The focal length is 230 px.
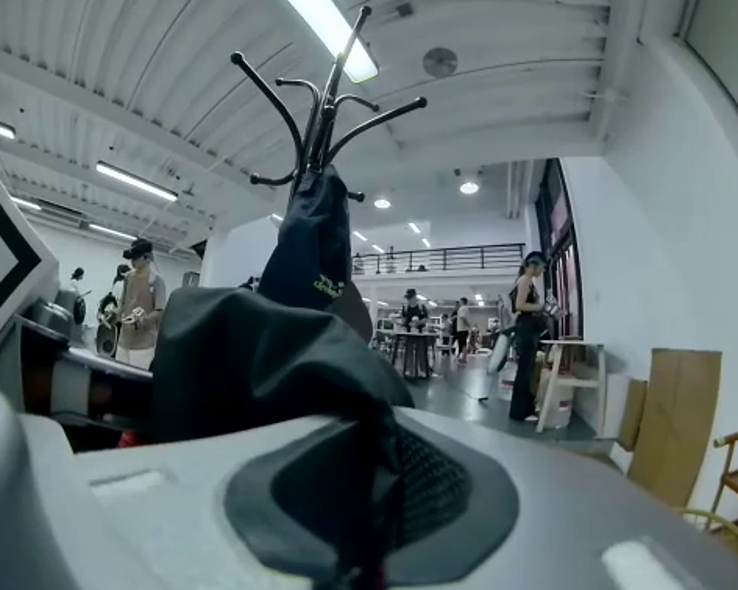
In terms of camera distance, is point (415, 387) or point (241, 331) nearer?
point (241, 331)

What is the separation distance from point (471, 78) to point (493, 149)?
26.57 inches

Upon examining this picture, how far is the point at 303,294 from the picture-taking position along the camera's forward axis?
0.924 feet

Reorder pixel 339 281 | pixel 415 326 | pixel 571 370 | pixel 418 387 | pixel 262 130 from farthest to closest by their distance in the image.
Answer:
pixel 415 326 > pixel 418 387 > pixel 262 130 > pixel 571 370 > pixel 339 281

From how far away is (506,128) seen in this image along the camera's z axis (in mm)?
1643

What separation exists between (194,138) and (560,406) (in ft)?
14.16

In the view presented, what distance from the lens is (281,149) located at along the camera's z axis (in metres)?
2.23

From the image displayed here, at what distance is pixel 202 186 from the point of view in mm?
2821

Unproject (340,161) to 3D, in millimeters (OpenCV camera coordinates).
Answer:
(-321, -1477, 2388)

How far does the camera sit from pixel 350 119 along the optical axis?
5.920 ft

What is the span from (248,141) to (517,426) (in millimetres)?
3749

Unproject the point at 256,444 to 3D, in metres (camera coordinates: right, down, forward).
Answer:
(-0.038, 0.050, 0.068)

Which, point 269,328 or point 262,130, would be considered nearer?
point 269,328

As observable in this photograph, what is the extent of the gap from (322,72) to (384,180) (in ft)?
4.08

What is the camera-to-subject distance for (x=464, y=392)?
2.72 meters

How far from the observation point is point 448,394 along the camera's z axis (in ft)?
8.98

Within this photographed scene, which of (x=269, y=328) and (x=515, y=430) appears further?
(x=515, y=430)

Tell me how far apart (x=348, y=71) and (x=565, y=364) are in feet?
8.72

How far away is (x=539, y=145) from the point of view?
5.105 ft

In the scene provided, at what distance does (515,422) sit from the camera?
171.7 centimetres

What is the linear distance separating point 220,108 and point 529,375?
367.5 centimetres

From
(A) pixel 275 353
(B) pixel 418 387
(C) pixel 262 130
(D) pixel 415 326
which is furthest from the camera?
(D) pixel 415 326

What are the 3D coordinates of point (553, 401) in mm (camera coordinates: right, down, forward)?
(1430, 851, 1458)
